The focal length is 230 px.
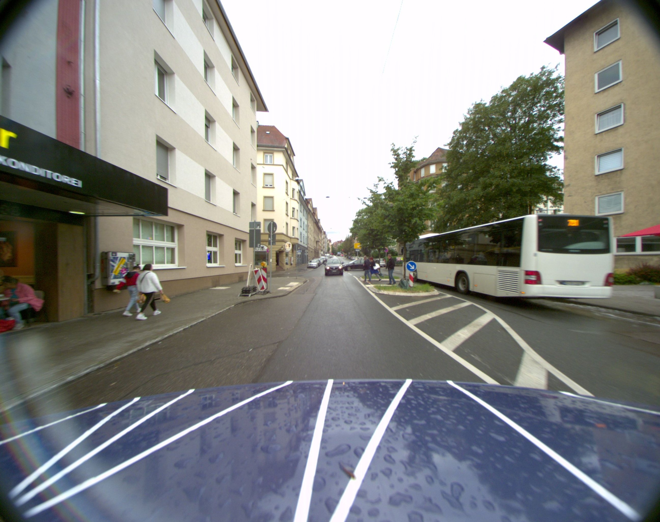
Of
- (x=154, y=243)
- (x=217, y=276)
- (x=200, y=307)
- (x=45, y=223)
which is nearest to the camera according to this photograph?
(x=45, y=223)

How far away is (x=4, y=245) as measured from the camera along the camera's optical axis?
6452mm

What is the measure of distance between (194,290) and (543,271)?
13908 mm

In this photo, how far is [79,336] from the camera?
18.0ft

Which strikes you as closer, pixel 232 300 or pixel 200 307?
pixel 200 307

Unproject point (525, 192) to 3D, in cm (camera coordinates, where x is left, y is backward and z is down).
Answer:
(-1541, -1836, -565)

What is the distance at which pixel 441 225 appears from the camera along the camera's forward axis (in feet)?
78.5

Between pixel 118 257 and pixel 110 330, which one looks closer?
pixel 110 330

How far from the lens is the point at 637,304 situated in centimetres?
831

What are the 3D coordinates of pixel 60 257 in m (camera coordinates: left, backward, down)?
(7.16, -6.14, -0.16)

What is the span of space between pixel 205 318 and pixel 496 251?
10159 mm

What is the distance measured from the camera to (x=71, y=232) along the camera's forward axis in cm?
638

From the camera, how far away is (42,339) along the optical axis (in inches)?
204

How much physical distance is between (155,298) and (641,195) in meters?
24.9

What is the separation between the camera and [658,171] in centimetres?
1309

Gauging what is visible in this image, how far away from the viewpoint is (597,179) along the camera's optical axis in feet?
50.3

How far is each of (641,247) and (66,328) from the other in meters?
26.6

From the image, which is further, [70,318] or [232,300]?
[232,300]

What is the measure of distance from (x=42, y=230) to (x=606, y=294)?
15147 millimetres

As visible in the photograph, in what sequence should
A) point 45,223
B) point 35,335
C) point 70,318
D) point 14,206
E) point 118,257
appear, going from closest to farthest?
point 14,206 < point 35,335 < point 45,223 < point 70,318 < point 118,257

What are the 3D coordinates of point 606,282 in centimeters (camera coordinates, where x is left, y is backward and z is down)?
(-751, -633, 52)

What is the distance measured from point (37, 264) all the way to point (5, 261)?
1616 millimetres

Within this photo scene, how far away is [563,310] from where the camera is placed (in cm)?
784
